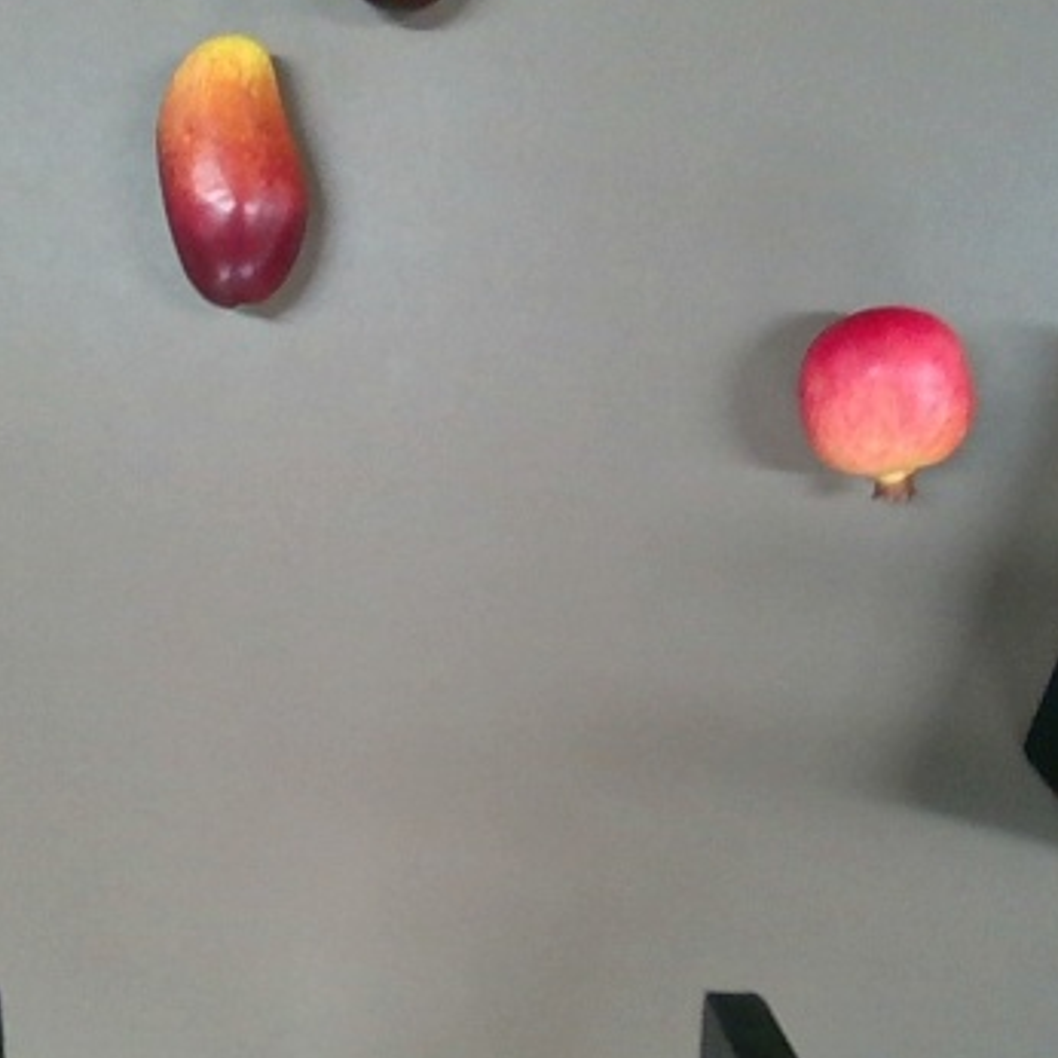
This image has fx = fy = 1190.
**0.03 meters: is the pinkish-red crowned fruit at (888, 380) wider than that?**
yes

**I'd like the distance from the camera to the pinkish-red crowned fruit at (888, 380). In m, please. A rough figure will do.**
approximately 0.51 meters

